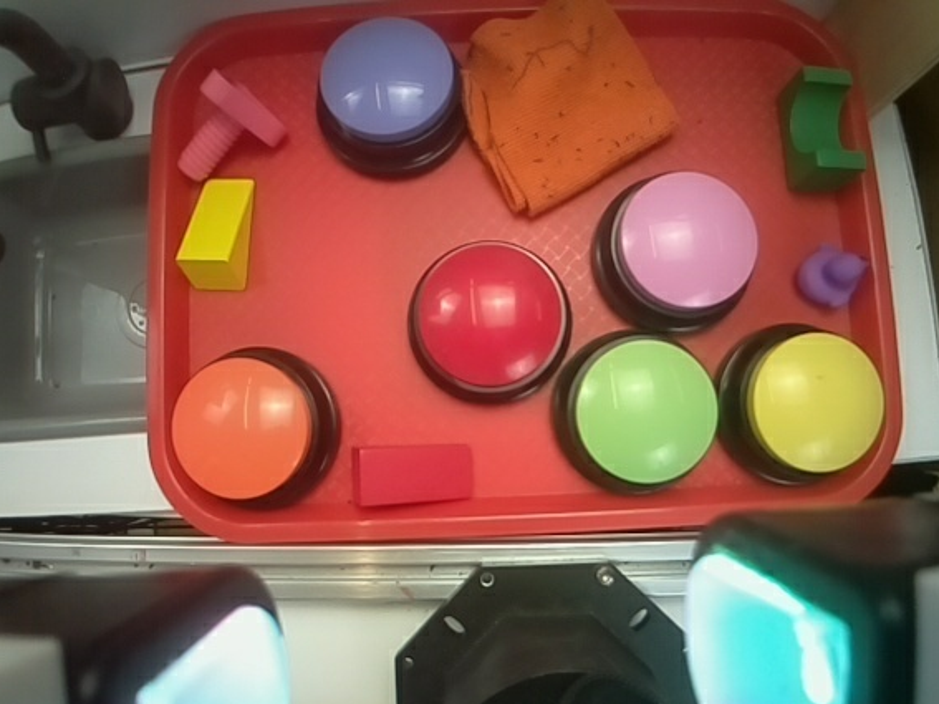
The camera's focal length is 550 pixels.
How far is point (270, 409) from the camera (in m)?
0.274
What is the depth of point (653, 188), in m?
0.275
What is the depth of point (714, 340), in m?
0.301
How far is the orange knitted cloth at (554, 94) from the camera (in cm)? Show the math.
True span ≈ 10.4 cm
Endpoints: (475, 141), (638, 46)
Span in the image = √((638 − 475)² + (141 − 46)²) = 189 px
Depth = focal length × true span / span in the image = 550 × 10.4 / 189 = 30.3 cm
